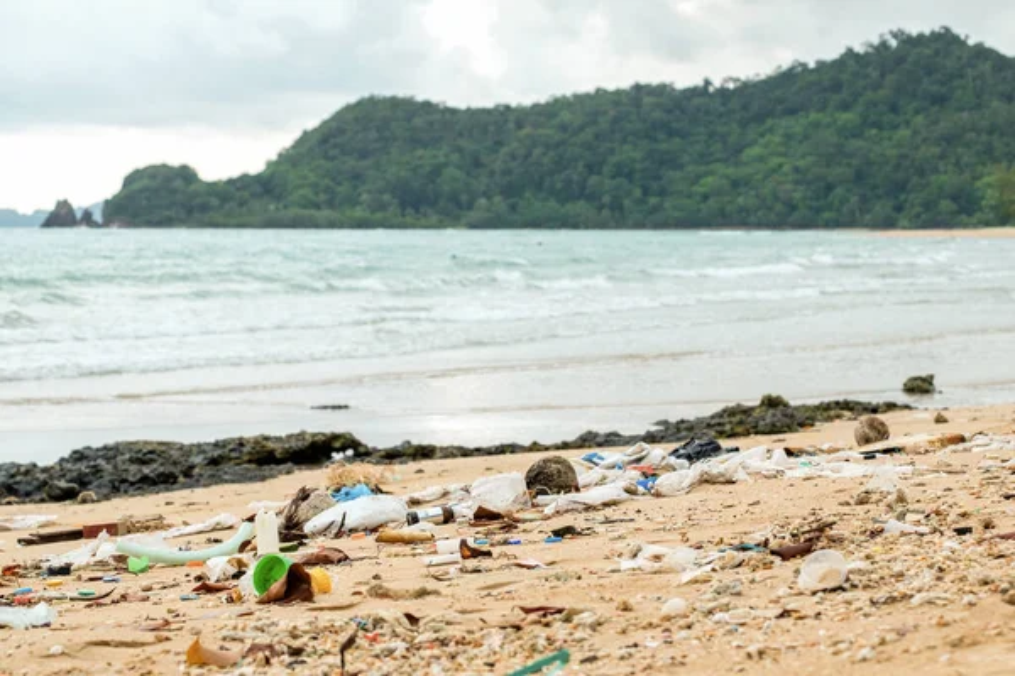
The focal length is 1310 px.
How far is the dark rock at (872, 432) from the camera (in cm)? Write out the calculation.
Edges: (853, 431), (890, 431)
Real size ≈ 28.1 cm
Size in pixels = 890 - 853 = 37 px
Depth = focal length × real size / size in pixels = 1310 × 28.1 / 37 = 994.9 cm
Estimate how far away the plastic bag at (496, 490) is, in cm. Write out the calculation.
Edges: (469, 493), (527, 493)
Real size ≈ 33.9 cm
Size in pixels = 527 - 469 = 58 px
Depth = focal length × real size / size in pixels = 1310 × 33.9 / 58 = 765.7 cm
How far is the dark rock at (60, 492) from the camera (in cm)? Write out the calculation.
Edges: (44, 491), (80, 491)
Real size ≈ 27.9 cm
Size in pixels = 80 - 44 = 36 px
Depth = focal length × real size / size in pixels = 1310 × 27.9 / 36 = 1015.2 cm
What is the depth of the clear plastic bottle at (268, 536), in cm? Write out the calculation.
Edges: (265, 510), (267, 554)
Real size ≈ 21.8 cm
Size in pixels = √((267 - 265)² + (554 - 510)²) = 44 px
Depth = focal length × real size / size in pixels = 1310 × 21.8 / 44 = 649.0 cm
